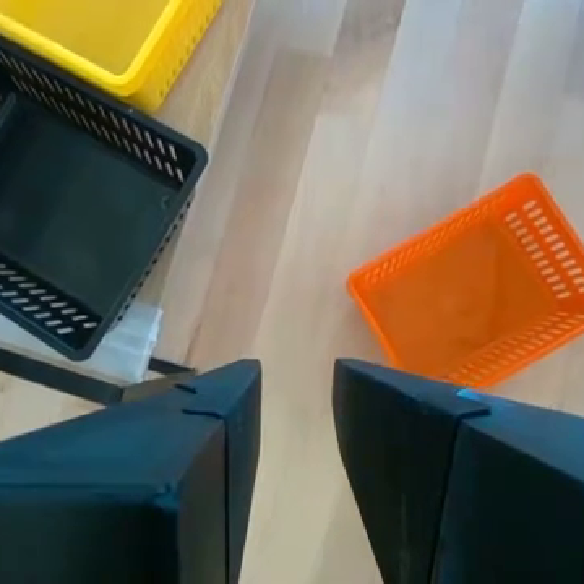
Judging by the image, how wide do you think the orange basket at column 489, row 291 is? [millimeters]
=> 153mm.
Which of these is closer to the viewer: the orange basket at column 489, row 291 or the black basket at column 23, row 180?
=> The black basket.
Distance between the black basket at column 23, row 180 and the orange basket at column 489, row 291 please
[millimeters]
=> 343mm.
